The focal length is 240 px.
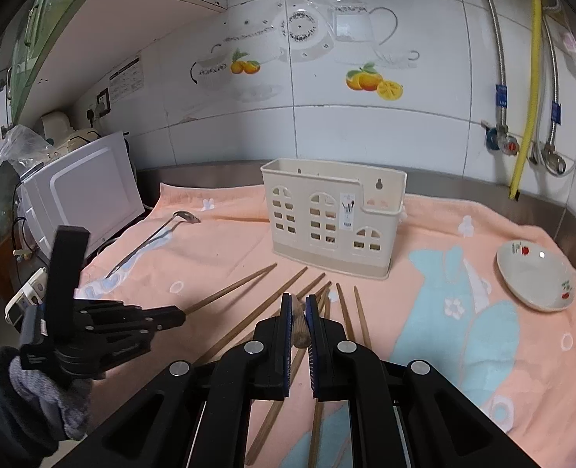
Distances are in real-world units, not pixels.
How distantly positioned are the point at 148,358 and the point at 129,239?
0.310 meters

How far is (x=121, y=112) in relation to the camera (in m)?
0.523

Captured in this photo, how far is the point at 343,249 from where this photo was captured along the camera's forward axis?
0.322 meters

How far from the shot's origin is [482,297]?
256 millimetres

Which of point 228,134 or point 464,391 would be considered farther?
point 228,134

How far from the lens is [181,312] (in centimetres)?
23.1

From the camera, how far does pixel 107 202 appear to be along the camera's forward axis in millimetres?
464

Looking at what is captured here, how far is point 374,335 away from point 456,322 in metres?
0.116

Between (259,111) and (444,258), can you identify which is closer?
(444,258)

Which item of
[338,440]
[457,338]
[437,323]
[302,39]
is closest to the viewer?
[338,440]

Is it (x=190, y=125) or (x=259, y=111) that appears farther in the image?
(x=190, y=125)

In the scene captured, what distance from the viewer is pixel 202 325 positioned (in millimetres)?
275

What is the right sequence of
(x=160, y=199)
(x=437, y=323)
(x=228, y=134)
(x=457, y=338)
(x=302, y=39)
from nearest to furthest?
(x=457, y=338)
(x=437, y=323)
(x=302, y=39)
(x=228, y=134)
(x=160, y=199)

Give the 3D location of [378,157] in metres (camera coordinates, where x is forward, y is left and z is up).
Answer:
(0.404, -0.165, 0.142)

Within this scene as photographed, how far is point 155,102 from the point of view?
47.9cm

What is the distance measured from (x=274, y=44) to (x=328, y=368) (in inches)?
19.04

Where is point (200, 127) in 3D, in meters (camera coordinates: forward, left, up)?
(0.485, 0.201, 0.245)

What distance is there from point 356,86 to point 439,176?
8.50 inches

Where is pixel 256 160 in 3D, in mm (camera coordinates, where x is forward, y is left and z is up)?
(484, 67, 155)

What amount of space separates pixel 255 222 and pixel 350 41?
0.398 m

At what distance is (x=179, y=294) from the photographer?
325 mm

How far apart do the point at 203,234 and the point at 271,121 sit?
26.1cm

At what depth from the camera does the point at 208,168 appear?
1.662 ft
